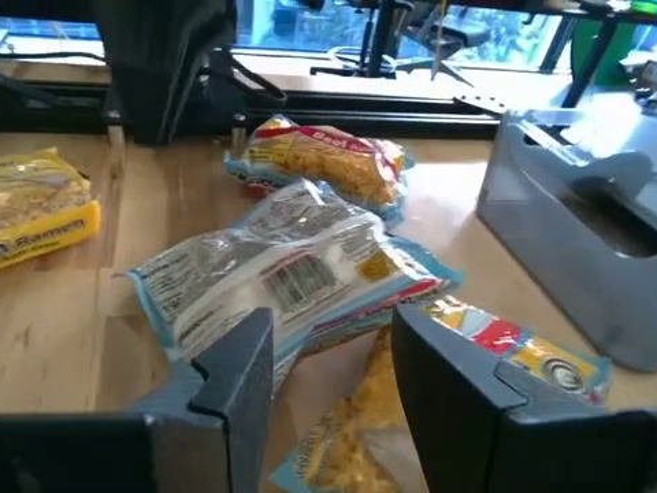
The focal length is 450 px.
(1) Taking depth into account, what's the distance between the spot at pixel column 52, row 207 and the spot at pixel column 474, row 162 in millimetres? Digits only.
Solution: 383
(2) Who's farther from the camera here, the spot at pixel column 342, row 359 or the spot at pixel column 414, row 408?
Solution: spot at pixel column 342, row 359
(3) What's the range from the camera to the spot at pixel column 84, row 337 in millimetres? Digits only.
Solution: 218
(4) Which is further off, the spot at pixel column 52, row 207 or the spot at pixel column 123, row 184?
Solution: spot at pixel column 123, row 184
